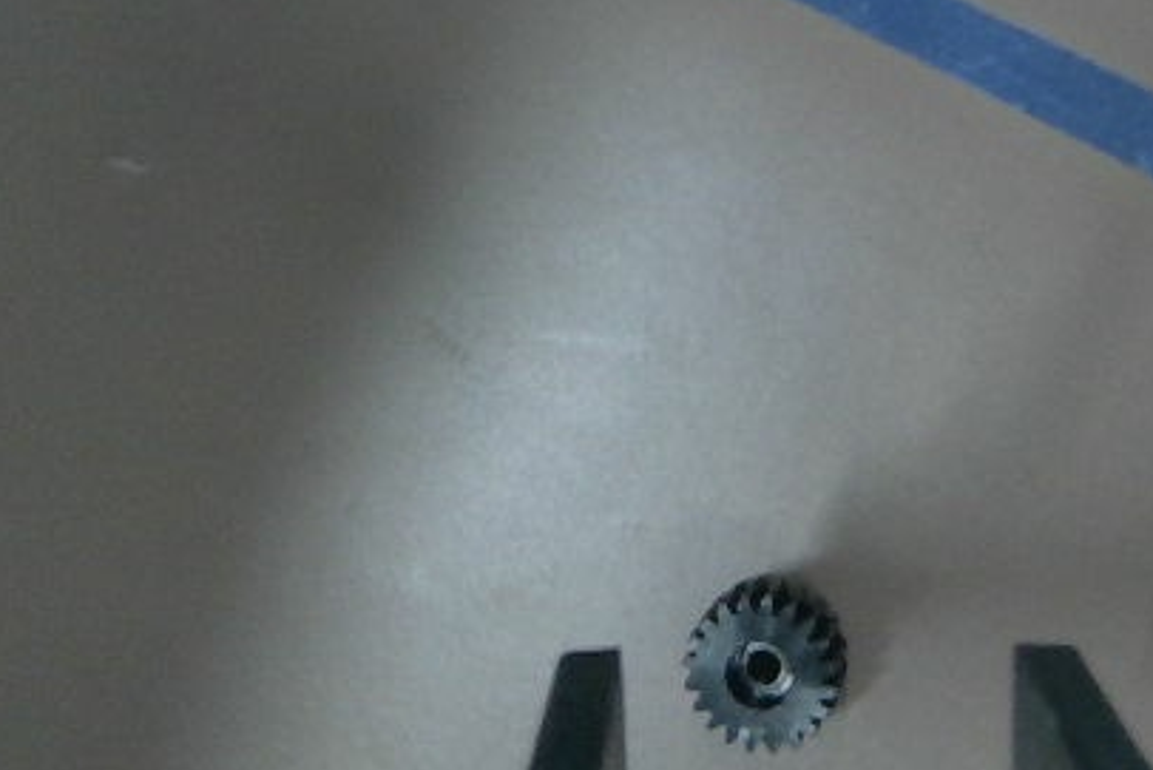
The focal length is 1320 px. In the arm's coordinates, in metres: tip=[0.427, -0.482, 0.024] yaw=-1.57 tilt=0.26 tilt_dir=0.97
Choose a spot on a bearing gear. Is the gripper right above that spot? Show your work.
Bearing gear: at (765, 652)
Going straight down, the gripper lands at: (840, 668)
Gap right in the image ≈ -0.010 m
Gap up in the image ≈ 0.001 m
Image right, in the arm's axes = (cos(yaw), sin(yaw)) = (cos(-1.57), sin(-1.57)) = (0.001, -1.000)
Image up, in the arm's axes = (-sin(yaw), cos(yaw)) = (1.000, 0.001)
Move = gap right * image right + gap up * image up = -0.010 * (0.001, -1.000) + 0.001 * (1.000, 0.001) = (0.001, 0.010) m
New position = tip + move = (0.427, -0.482) + (0.001, 0.010) = (0.428, -0.472) m
Distance to move = sqrt(0.001^2 + 0.010^2) = 0.010 m
Lined up (within 0.02 m)? 0.010 < 0.02, so yes
